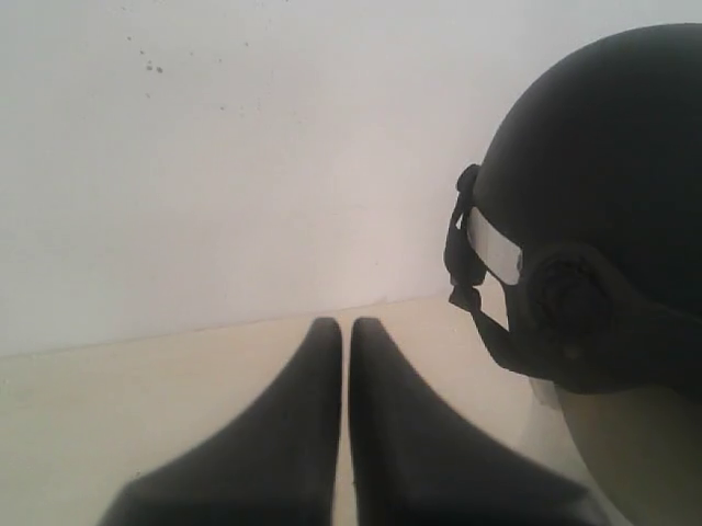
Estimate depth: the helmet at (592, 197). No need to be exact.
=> 18 centimetres
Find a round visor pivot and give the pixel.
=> (565, 296)
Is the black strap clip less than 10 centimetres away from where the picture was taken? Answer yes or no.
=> No
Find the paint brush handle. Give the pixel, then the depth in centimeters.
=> I can't find the paint brush handle in this picture.
